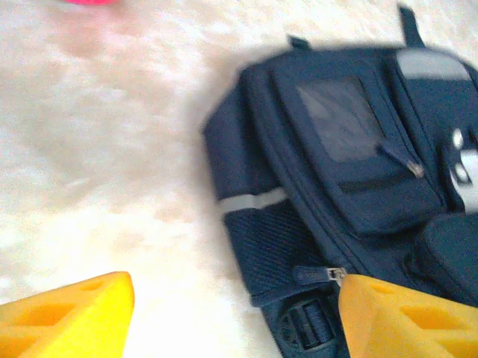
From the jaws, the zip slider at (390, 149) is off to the right as seen in the photo.
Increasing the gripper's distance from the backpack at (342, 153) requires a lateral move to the left.
